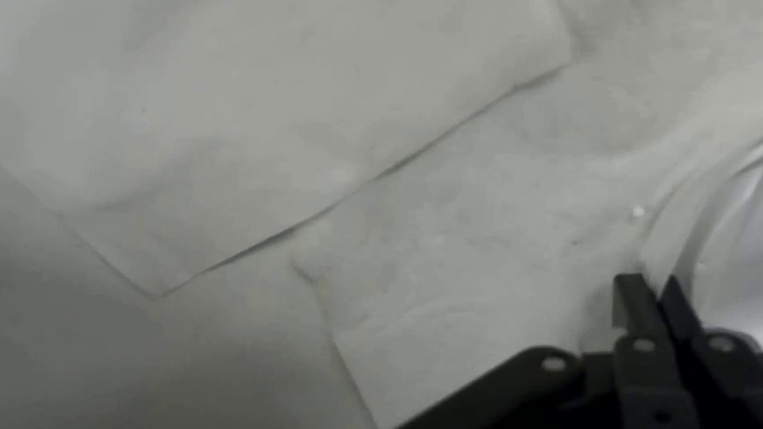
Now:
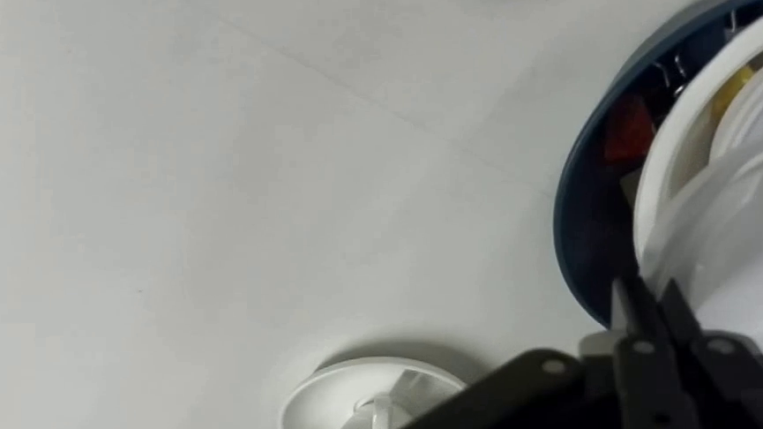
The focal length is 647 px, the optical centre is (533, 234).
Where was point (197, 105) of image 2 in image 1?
out of view
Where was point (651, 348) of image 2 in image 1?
on the gripper
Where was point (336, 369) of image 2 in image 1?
out of view
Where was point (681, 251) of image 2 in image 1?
moved
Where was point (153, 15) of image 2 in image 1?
out of view
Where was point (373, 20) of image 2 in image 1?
out of view
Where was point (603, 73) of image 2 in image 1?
out of view
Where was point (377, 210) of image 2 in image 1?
out of view
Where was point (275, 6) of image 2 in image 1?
out of view
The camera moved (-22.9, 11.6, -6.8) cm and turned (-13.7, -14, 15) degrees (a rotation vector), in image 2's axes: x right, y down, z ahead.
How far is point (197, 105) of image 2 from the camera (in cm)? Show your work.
In image 1: out of view, so can't triangulate
Estimated depth ≈ 26.5 cm
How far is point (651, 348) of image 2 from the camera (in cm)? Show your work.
In image 1: it moves with the camera, so can't triangulate
Estimated depth ≈ 12.6 cm
